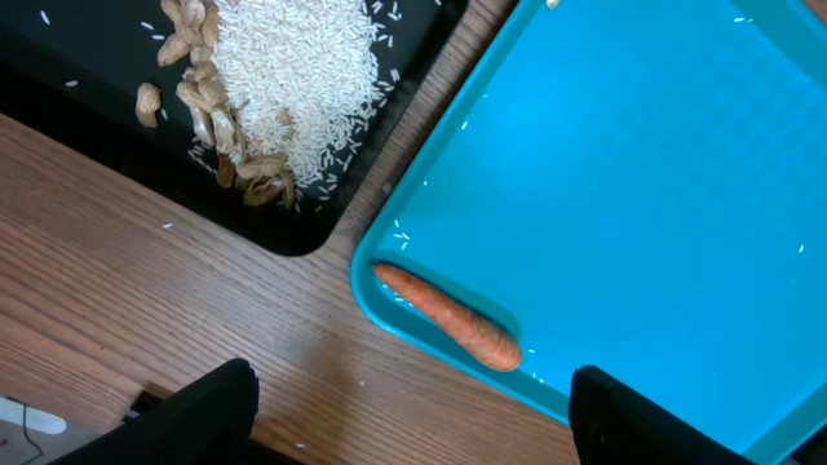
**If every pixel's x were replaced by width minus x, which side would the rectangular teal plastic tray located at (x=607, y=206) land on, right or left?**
Left

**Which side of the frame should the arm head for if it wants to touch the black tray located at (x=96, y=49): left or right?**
Left

